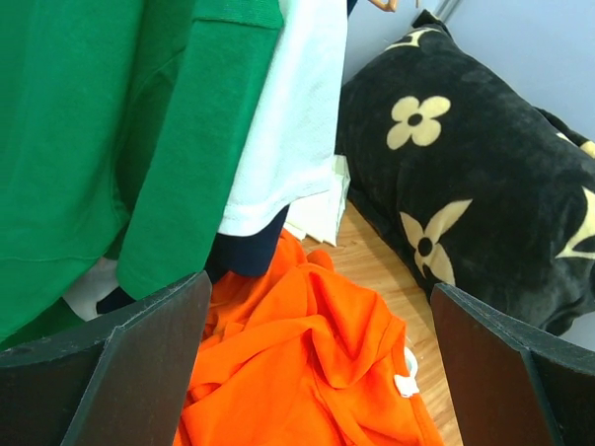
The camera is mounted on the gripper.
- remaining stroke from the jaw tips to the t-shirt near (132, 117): 10.4 cm
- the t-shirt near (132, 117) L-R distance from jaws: 10.6 cm to the left
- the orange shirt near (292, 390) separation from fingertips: 16.0 cm
